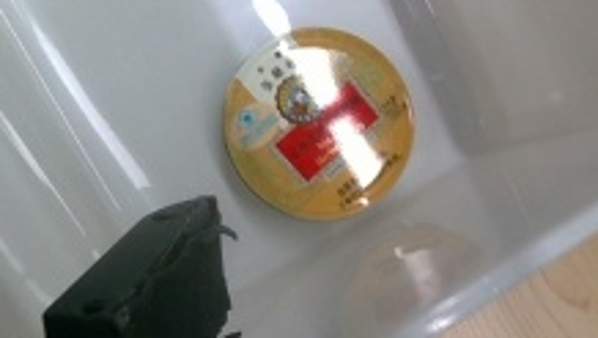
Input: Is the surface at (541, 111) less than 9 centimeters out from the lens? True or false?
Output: false
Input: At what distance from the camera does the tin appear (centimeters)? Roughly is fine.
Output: 22
